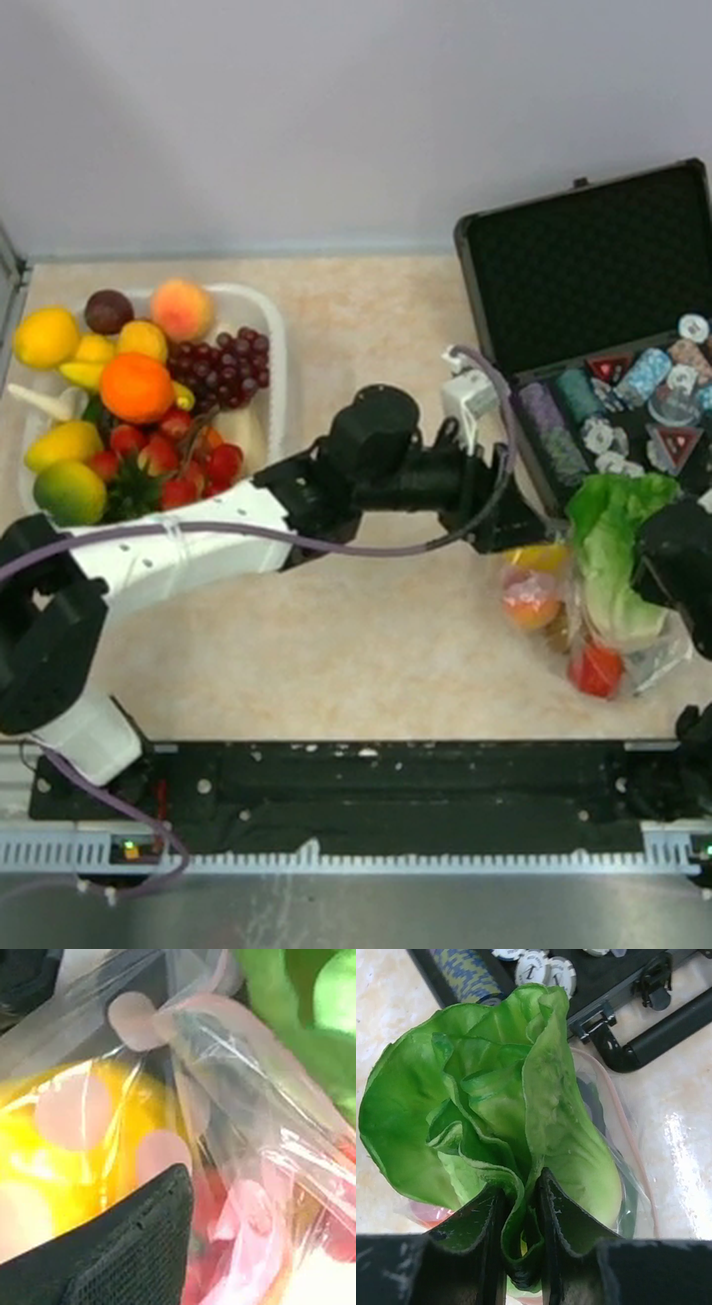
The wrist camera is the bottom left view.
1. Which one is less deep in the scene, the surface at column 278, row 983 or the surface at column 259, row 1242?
the surface at column 278, row 983
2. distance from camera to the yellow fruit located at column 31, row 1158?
23.3 cm
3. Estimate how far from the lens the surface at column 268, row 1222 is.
24.3 cm
